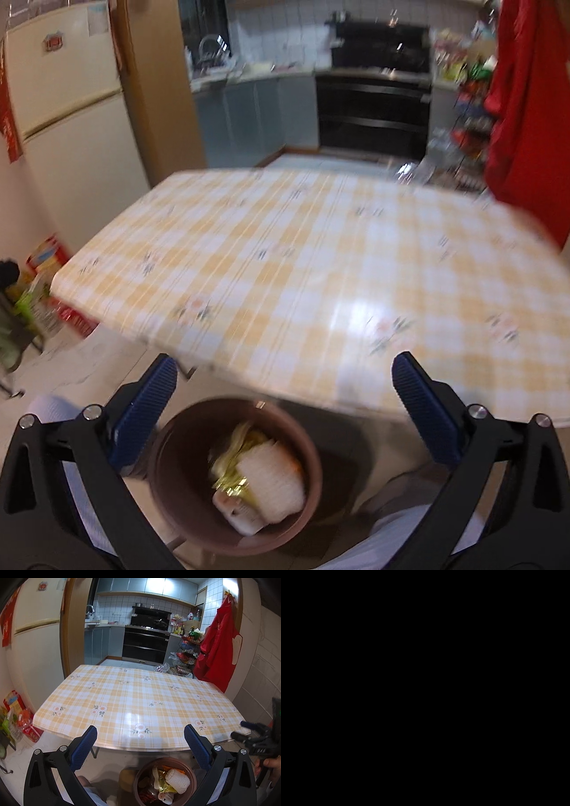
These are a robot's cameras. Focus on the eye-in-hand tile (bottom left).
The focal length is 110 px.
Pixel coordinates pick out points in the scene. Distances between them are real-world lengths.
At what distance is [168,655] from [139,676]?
166.3 cm

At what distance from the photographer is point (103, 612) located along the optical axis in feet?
6.81

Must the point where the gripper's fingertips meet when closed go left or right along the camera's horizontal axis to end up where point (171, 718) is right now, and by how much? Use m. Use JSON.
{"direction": "right", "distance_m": 0.132}

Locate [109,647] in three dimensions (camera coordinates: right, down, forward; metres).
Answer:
(-0.652, -1.020, 2.112)

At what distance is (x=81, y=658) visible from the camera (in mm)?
1093

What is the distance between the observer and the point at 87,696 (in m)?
0.46

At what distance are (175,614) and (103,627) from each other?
1.70 m

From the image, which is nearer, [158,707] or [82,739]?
[82,739]

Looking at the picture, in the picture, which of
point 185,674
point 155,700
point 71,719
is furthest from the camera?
point 185,674

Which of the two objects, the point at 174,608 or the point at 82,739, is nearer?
the point at 82,739

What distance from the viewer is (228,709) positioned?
549 millimetres

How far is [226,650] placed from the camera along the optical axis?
639mm

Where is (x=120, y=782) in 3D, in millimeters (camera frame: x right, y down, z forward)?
(-120, 549, 497)

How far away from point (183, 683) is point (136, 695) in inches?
15.61

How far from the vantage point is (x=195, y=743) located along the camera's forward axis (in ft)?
0.28

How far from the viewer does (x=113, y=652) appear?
7.172 ft

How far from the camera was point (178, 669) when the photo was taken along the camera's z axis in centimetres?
166.8

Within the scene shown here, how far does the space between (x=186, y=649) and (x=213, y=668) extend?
831 mm

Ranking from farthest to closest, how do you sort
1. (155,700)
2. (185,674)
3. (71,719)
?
(185,674)
(155,700)
(71,719)

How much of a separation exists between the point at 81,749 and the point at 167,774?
0.43 meters

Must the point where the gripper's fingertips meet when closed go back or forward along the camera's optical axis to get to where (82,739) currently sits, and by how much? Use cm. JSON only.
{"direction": "back", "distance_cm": 4.9}

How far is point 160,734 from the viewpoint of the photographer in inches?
14.22

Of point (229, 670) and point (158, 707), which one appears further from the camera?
point (229, 670)

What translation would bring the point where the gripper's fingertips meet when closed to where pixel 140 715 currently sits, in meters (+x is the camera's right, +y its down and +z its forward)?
(0.003, 0.046, 0.297)

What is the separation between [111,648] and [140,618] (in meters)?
1.01

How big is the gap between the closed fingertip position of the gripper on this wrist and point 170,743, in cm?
26.8

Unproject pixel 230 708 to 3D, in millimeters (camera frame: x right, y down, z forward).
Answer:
(661, 99, 571)
